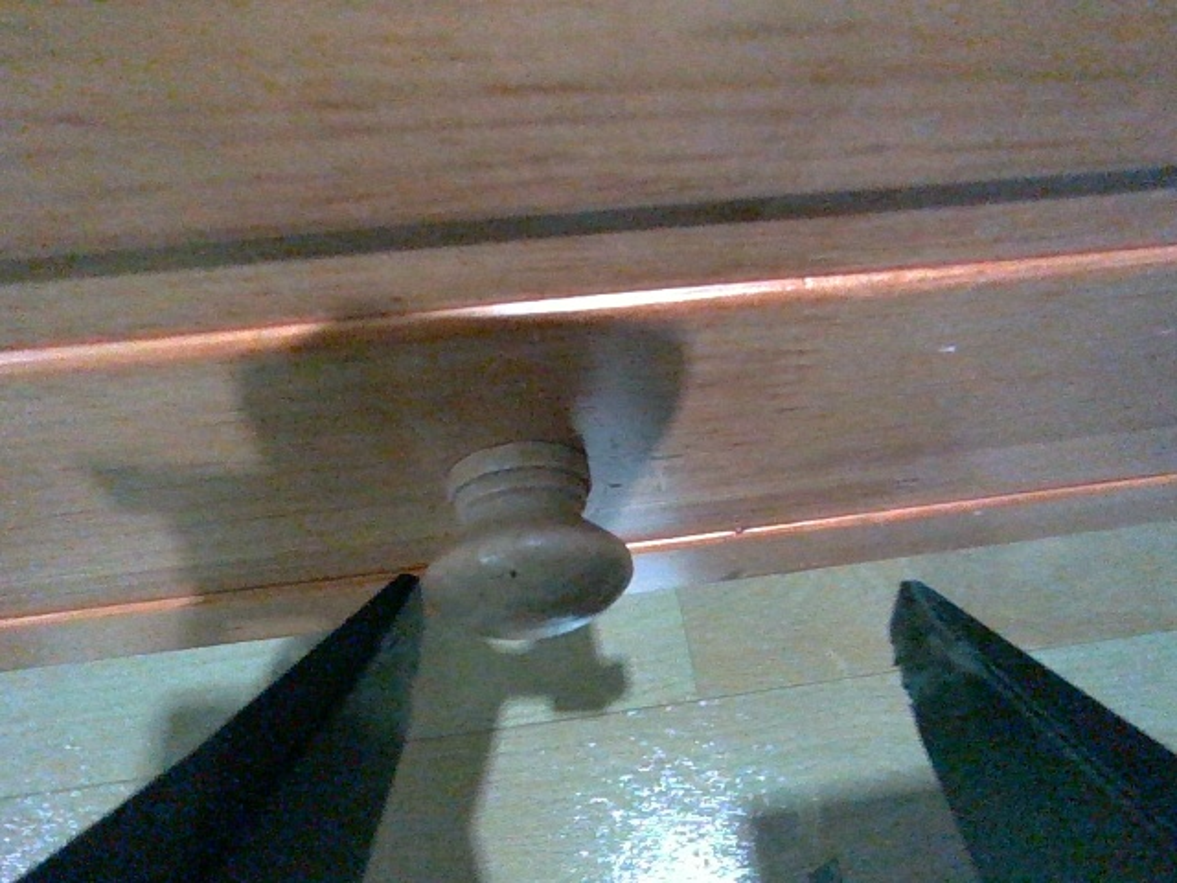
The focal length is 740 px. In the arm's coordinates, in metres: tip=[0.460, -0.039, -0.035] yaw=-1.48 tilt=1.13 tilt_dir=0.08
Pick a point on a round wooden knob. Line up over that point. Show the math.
Round wooden knob: at (530, 552)
Where the gripper would land: (582, 859)
Error right in the image ≈ -0.015 m
Error up in the image ≈ -0.005 m (measured parallel to the ground, though from here the point appears above the landing spot)
Image right, in the arm's axes = (cos(yaw), sin(yaw)) = (cos(-1.48), sin(-1.48)) = (0.091, -0.996)
Image up, in the arm's axes = (-sin(yaw), cos(yaw)) = (0.996, 0.091)
Move = error right * image right + error up * image up = -0.015 * (0.091, -0.996) + (-0.005) * (0.996, 0.091) = (-0.006, 0.014) m
Goal = tip + move = (0.460, -0.039) + (-0.006, 0.014) = (0.454, -0.025) m
Length of the move = sqrt((-0.006)^2 + 0.014^2) = 0.015 m
Lined up before moving (within 0.02 m)? 0.015 < 0.02, so yes
